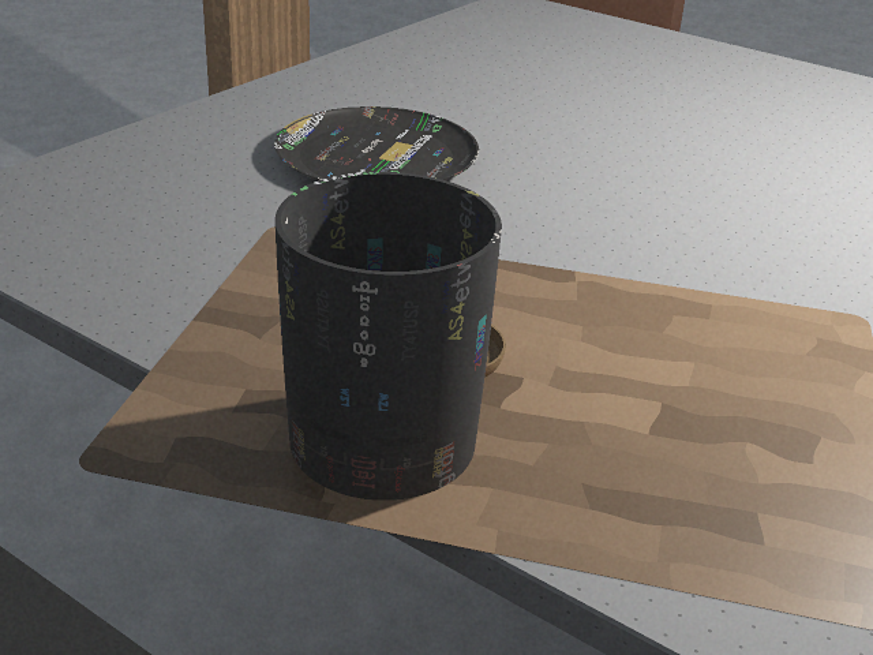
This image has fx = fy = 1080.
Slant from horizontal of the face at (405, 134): 1 degree
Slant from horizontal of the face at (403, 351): 89 degrees
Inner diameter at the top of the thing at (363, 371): 12.9 cm
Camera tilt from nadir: 58 degrees
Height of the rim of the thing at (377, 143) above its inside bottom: 1.3 cm
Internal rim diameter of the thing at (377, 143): 20.7 cm
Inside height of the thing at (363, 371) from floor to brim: 16.1 cm
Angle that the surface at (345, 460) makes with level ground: 88 degrees
